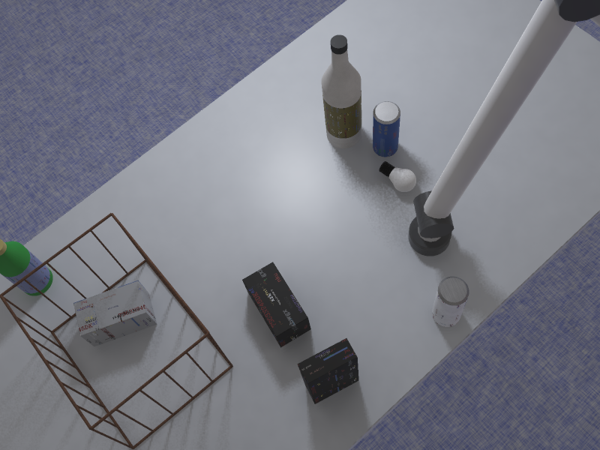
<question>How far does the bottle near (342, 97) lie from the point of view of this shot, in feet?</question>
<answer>The bottle near (342, 97) has a depth from the camera of 4.4 ft.</answer>
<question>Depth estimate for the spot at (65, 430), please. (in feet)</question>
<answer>In camera coordinates, the spot at (65, 430) has a depth of 4.3 ft.</answer>
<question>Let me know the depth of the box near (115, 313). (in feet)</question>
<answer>The box near (115, 313) sits 4.3 ft from the camera.</answer>
